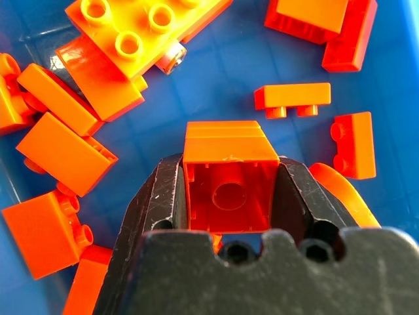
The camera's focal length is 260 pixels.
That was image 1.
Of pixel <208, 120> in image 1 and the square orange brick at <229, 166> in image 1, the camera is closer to the square orange brick at <229, 166> in image 1.
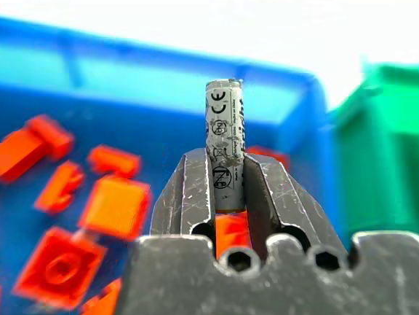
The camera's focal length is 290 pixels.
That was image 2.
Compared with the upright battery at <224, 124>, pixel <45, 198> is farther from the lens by 7.4 cm.
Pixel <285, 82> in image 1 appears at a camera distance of 13.5 cm.
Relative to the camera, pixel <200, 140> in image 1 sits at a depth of 10.3 cm.
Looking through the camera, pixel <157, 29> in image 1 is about 8.9 cm away.
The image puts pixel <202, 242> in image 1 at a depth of 5.9 cm.
